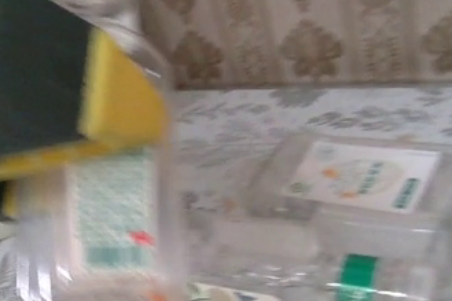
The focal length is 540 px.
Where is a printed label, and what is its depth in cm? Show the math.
Pixel: (355, 294)
Opposite edges: (337, 287), (374, 289)
Span in the image = sqrt((374 - 337)^2 + (289 - 287)^2) = 37 px
True span ≈ 1.9 cm
Distance = focal length * true span / span in the image = 540 * 1.9 / 37 = 27.7 cm
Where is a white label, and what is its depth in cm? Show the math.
Pixel: (349, 175)
Opposite edges: (297, 171), (427, 183)
Span in the image = sqrt((427 - 297)^2 + (183 - 171)^2) = 131 px
True span ≈ 8.3 cm
Distance = focal length * true span / span in the image = 540 * 8.3 / 131 = 34.2 cm
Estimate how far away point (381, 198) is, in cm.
33.2
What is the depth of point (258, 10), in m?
0.564
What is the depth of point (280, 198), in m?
0.365
